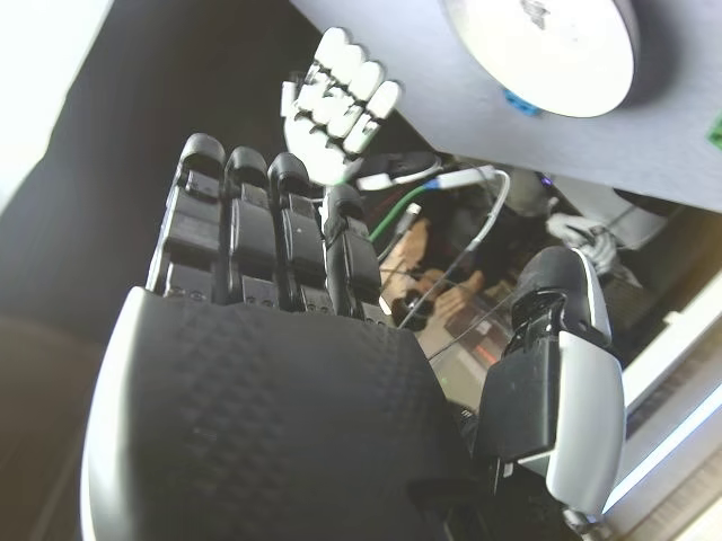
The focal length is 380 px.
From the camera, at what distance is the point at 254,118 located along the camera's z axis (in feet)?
2.803

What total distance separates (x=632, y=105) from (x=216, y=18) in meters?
0.742

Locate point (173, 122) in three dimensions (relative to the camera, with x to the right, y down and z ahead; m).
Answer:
(-0.415, -0.365, 0.770)

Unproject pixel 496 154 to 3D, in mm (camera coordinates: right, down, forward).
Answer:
(204, -235, 615)

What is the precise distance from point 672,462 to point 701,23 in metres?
0.475

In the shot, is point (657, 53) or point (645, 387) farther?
point (645, 387)

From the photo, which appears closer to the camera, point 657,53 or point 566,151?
point 657,53

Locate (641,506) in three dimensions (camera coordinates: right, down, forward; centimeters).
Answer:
(33.8, 26.4, 45.9)

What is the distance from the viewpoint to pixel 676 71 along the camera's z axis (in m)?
0.258

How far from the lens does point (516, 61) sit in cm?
34.1

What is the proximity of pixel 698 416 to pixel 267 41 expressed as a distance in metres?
0.973

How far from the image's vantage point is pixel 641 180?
1.315 feet

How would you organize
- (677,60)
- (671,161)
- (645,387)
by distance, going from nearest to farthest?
(677,60) → (671,161) → (645,387)

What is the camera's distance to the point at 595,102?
0.957 ft

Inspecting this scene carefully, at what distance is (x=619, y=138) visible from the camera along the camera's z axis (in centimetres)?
36.7

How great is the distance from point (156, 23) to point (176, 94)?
0.122m

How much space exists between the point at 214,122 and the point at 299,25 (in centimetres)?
27.2

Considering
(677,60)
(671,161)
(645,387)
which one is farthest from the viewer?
(645,387)

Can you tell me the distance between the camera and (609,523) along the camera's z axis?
0.474 m

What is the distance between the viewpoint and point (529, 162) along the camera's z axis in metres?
0.553

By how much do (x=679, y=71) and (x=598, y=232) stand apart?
2.587 feet

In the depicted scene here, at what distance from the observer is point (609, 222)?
0.926 metres
